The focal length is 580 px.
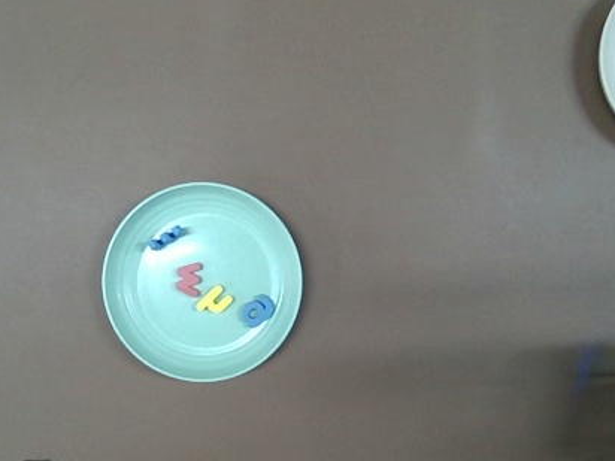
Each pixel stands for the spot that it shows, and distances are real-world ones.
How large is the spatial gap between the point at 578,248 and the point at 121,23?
1.747 ft

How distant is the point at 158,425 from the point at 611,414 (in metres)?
0.484

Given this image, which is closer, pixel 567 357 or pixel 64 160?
pixel 64 160

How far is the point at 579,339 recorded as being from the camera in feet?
2.068

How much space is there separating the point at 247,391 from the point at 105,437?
0.518ft

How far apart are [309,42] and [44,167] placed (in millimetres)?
304

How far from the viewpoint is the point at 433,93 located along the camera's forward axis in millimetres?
626

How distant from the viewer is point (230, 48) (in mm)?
608

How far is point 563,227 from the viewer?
0.633 metres

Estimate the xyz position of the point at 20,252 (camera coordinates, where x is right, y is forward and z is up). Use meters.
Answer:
(-0.299, 0.578, -0.023)

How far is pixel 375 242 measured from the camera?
61.3 centimetres

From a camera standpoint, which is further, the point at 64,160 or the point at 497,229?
the point at 497,229

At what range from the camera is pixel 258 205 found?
57.9 centimetres

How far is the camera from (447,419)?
613mm

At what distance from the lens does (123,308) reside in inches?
22.45

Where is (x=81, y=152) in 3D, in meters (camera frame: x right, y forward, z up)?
(-0.234, 0.589, 0.080)

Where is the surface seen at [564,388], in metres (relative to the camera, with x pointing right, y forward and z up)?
(0.274, 0.627, -0.170)

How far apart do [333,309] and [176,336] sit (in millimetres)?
165

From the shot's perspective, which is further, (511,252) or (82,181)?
(511,252)

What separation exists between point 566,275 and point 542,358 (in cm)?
9.2

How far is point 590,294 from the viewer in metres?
0.633
